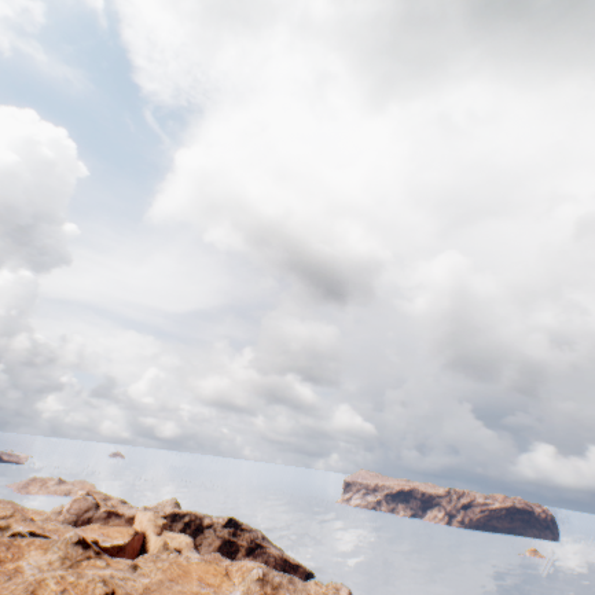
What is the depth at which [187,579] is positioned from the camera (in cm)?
5212

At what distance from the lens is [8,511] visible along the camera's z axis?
73.1 meters

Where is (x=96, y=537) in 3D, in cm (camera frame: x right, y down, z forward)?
(-3271, 3807, 7473)

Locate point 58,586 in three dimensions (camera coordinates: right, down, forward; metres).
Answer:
(-21.52, 25.31, 41.69)

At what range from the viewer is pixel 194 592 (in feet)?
165

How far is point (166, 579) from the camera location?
51409 millimetres

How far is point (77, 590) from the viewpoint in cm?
4203

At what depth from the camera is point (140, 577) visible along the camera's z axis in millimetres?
51729

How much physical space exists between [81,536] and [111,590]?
19080 mm

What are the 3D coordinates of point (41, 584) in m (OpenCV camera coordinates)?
(-22.90, 25.10, 41.47)

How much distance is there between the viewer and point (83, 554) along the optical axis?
5717 cm

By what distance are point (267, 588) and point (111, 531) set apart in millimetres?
29451

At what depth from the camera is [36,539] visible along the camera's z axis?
195 feet

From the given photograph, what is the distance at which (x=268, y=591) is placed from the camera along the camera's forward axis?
6804cm
